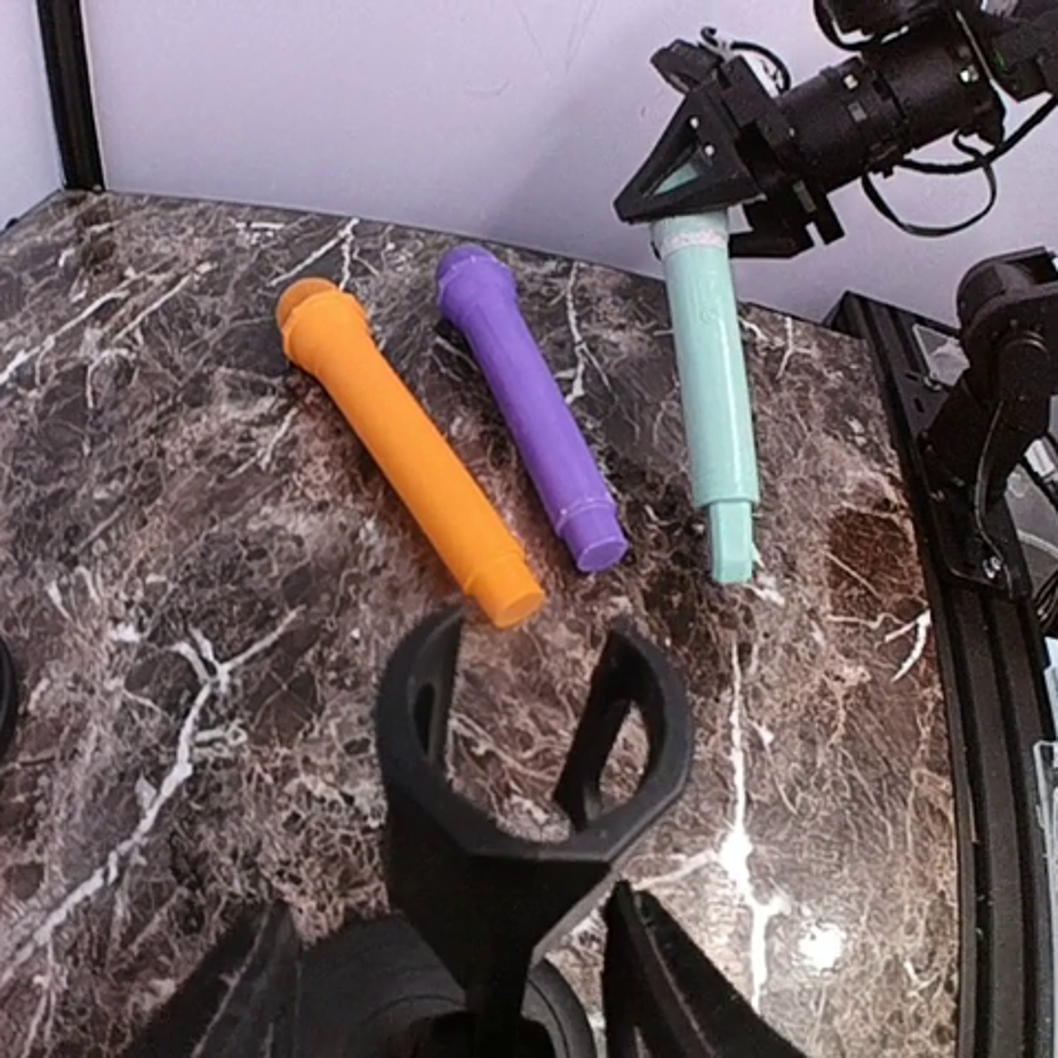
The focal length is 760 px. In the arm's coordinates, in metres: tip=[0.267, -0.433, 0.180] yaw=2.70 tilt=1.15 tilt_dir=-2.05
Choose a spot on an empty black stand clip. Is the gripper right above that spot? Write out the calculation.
Empty black stand clip: at (508, 878)
Going straight down, the gripper lands at: (451, 933)
Error right in the picture ~ 0.004 m
Error up in the picture ~ 0.002 m
Picture right, in the arm's axes = (cos(yaw), sin(yaw)) = (cos(2.70), sin(2.70)) = (-0.904, 0.427)
Picture up, in the arm's axes = (-sin(yaw), cos(yaw)) = (-0.427, -0.904)
Move = error right * picture right + error up * picture up = 0.004 * (-0.904, 0.427) + 0.002 * (-0.427, -0.904) = (-0.004, 0.000) m
Goal = tip + move = (0.267, -0.433) + (-0.004, 0.000) = (0.263, -0.433) m
Length of the move = sqrt((-0.004)**2 + 0.000**2) = 0.004 m
Lined up (within 0.02 m)? 0.004 < 0.02, so yes
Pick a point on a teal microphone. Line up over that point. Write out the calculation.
Teal microphone: at (713, 378)
Going straight down, the gripper lands at: (451, 933)
Error right in the picture ~ 0.132 m
Error up in the picture ~ 0.247 m
Picture right, in the arm's axes = (cos(yaw), sin(yaw)) = (cos(2.70), sin(2.70)) = (-0.904, 0.427)
Picture up, in the arm's axes = (-sin(yaw), cos(yaw)) = (-0.427, -0.904)
Move = error right * picture right + error up * picture up = 0.132 * (-0.904, 0.427) + 0.247 * (-0.427, -0.904) = (-0.225, -0.167) m
Goal = tip + move = (0.267, -0.433) + (-0.225, -0.167) = (0.042, -0.600) m
Length of the move = sqrt((-0.225)**2 + (-0.167)**2) = 0.280 m
Lined up before the move (within 0.02 m)? 0.280 >= 0.02, so no
